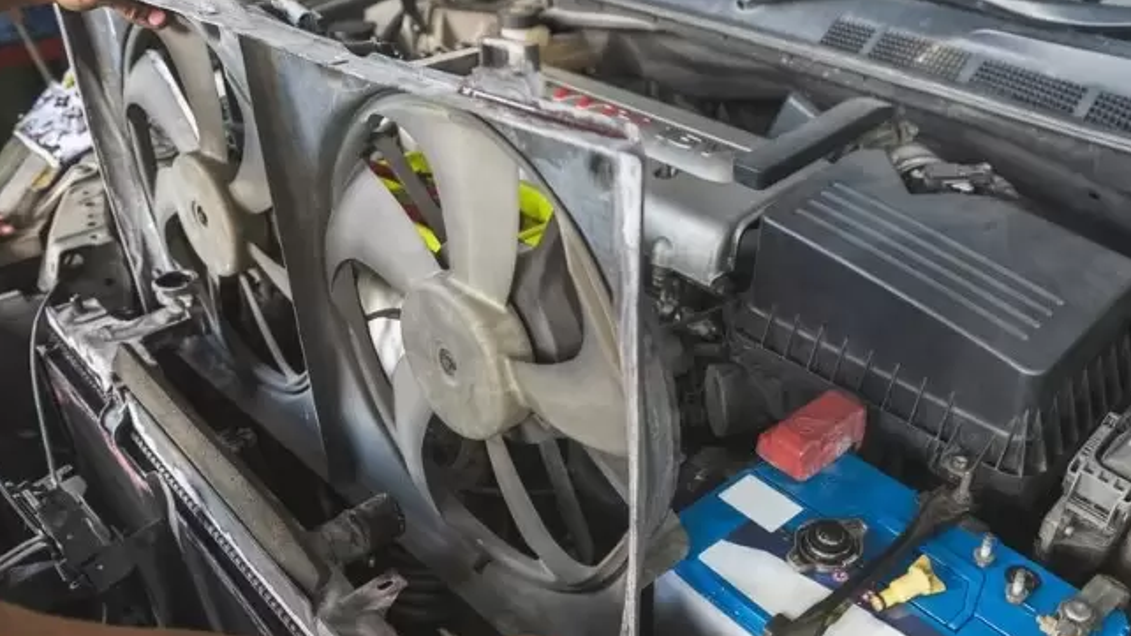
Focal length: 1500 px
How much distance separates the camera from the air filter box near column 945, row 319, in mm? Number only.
1008
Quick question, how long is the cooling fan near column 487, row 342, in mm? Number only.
336
